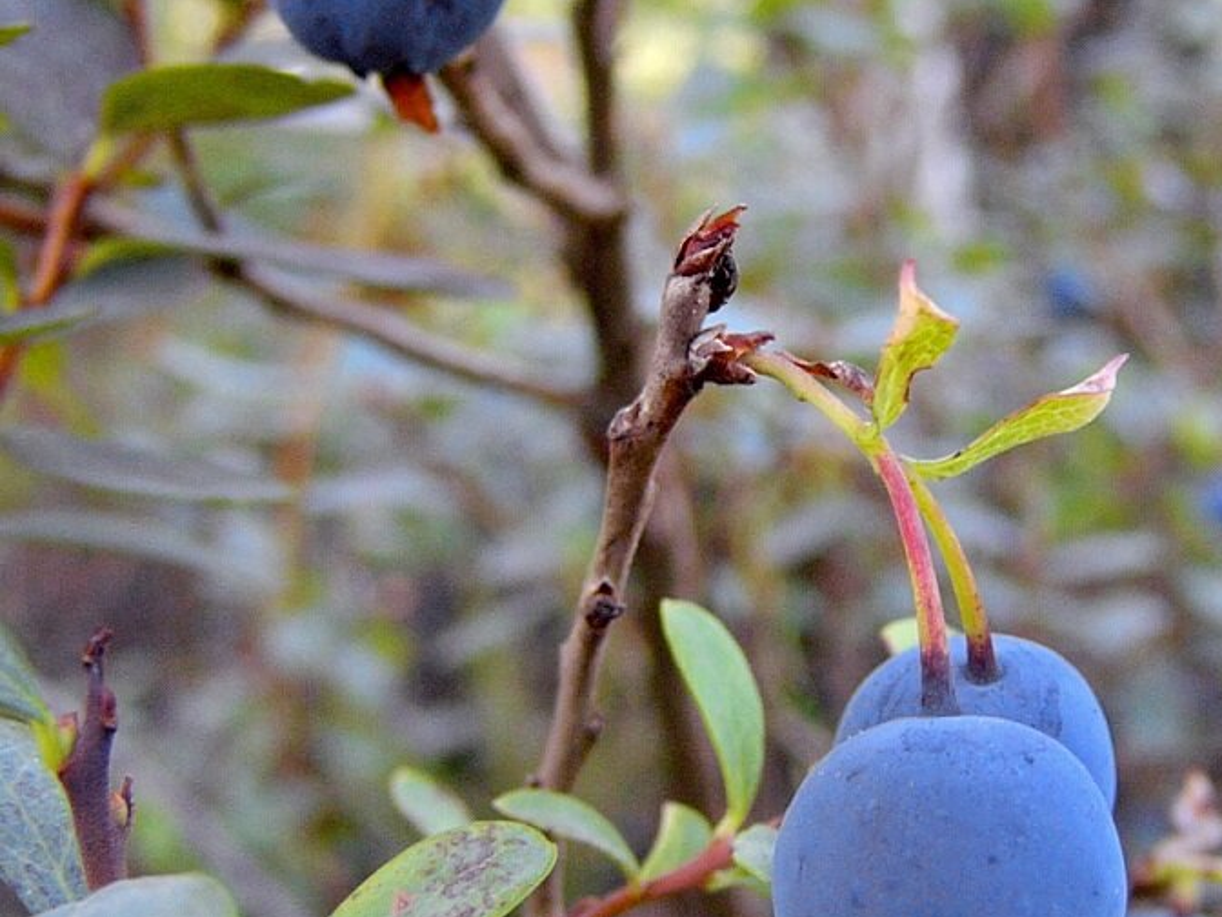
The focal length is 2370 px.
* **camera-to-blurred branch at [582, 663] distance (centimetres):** 7.5
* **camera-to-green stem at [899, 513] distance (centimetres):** 6.7
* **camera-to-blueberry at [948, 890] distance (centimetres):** 6.7
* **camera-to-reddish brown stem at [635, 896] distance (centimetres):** 8.0
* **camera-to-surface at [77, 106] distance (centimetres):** 10.3
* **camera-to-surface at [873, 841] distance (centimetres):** 6.7
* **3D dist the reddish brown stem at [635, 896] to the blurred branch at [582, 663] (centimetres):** 1.0
